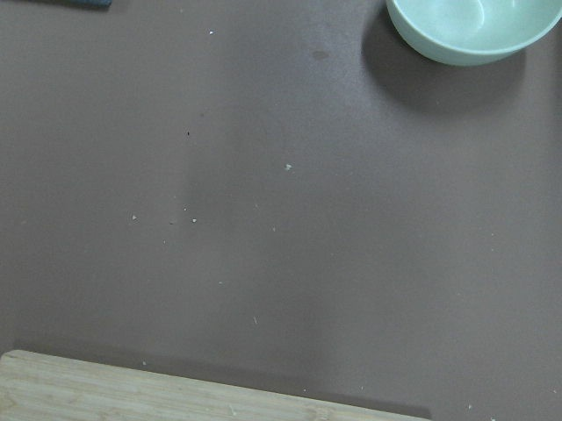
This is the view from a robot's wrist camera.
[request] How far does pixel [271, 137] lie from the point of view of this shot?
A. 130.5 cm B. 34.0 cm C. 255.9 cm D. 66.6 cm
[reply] B
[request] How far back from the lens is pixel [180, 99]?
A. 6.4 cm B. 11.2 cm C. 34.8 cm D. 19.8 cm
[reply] C
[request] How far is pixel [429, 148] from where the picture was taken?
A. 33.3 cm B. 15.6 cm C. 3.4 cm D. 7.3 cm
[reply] A
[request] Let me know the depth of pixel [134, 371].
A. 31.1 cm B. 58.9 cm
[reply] A
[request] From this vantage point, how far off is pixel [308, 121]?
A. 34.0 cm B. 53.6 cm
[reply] A
